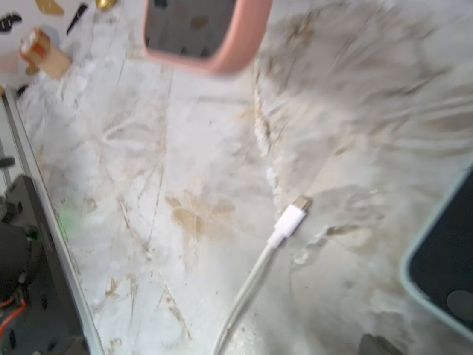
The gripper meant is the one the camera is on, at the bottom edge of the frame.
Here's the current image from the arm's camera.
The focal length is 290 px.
[request] lateral/vertical alignment correction for the pink-cased phone located at (234, 54)
[reply] Right: 0.0 in and up: 3.3 in.
[request] how far till the fingertips are even with the pink-cased phone located at (234, 54)
[reply] Approx. 0.9 in.
